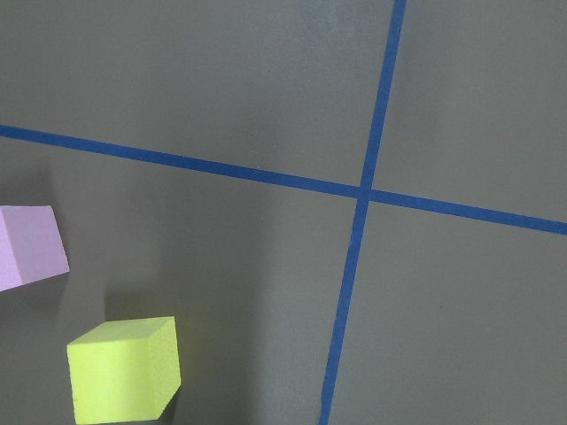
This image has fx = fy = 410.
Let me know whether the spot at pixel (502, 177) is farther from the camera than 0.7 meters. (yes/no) No
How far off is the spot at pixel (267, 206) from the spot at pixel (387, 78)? 0.151 meters
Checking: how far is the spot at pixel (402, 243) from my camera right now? 0.355 meters
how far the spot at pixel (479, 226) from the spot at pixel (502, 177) 0.046 meters
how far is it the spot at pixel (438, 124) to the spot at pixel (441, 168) 0.038 meters
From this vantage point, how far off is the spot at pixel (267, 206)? 0.356 meters
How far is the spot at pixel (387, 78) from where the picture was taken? 0.352 meters
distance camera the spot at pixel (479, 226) 0.354 meters
